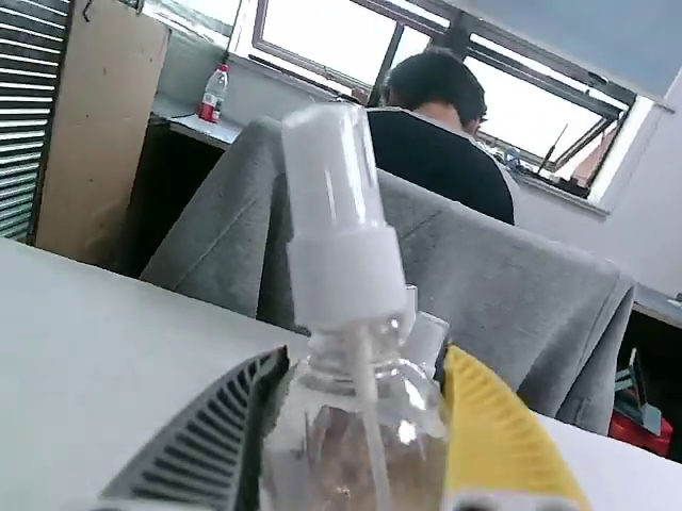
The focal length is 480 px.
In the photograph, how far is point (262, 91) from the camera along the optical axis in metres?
2.326

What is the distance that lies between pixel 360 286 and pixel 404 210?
0.387 meters

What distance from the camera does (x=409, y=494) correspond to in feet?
0.394

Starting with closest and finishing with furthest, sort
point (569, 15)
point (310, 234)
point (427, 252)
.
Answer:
point (310, 234) → point (427, 252) → point (569, 15)

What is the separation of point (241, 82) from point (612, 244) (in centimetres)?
201.3

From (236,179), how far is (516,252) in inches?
12.25

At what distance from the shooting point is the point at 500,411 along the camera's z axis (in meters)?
0.123

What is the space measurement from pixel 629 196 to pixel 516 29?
3.272ft

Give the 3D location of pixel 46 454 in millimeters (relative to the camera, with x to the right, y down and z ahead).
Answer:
(-161, 107, 261)

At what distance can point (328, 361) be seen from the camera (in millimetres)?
125

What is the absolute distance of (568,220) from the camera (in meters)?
2.442

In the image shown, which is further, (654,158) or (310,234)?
(654,158)

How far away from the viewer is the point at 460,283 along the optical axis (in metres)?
0.526

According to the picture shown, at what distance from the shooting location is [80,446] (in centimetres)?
27.3

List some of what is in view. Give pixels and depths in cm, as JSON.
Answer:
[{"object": "bottle", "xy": [352, 437], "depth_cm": 12.1}]

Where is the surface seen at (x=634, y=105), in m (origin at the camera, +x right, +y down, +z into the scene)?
(1.389, -0.720, 2.298)

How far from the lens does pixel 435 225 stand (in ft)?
1.636

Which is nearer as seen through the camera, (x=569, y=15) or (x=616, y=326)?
(x=616, y=326)
